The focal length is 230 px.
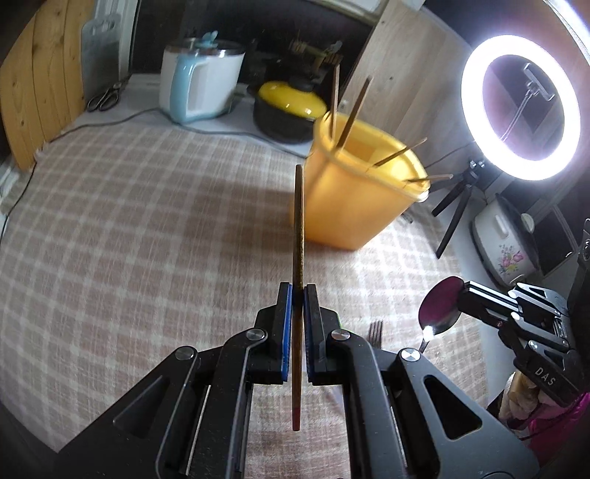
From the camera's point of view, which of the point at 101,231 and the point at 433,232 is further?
the point at 433,232

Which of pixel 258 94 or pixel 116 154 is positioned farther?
pixel 258 94

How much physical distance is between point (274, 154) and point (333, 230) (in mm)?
196

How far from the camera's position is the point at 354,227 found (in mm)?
269

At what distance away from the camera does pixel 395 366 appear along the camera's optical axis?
0.064 metres

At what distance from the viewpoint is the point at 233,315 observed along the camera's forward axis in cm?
21.4

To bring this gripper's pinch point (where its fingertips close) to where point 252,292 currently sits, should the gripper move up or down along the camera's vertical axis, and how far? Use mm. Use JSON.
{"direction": "down", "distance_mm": 29}

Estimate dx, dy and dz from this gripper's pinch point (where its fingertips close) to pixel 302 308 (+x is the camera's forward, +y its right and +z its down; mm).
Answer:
(-18, 4, 4)

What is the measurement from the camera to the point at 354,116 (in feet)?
0.528

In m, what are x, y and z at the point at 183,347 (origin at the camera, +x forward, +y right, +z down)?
(0.067, -0.041, 0.041)

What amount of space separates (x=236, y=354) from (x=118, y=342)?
18.3 centimetres

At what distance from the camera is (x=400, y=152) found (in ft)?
0.881

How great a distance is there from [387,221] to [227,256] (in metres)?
0.192

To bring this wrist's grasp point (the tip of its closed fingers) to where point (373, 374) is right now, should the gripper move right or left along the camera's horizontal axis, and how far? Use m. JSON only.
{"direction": "right", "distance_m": 0.024}

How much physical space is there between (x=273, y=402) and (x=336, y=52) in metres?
0.693

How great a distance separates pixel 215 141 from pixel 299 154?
0.158 meters

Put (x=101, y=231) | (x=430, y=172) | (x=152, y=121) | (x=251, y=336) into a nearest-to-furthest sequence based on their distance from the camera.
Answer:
(x=251, y=336), (x=101, y=231), (x=152, y=121), (x=430, y=172)

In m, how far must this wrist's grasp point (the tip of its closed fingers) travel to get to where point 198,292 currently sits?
0.132

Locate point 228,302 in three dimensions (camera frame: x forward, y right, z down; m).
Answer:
(0.220, -0.069, 0.071)

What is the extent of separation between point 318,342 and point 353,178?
0.540 feet

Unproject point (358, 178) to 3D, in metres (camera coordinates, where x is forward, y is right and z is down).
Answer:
(0.204, 0.060, -0.051)

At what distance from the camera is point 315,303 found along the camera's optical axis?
0.331ft

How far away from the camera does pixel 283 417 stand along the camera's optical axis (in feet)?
0.546

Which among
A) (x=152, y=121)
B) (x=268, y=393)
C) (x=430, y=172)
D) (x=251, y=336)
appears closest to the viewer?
(x=251, y=336)

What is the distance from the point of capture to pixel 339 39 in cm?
40.9

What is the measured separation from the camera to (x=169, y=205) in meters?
0.257

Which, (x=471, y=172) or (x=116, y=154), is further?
(x=471, y=172)
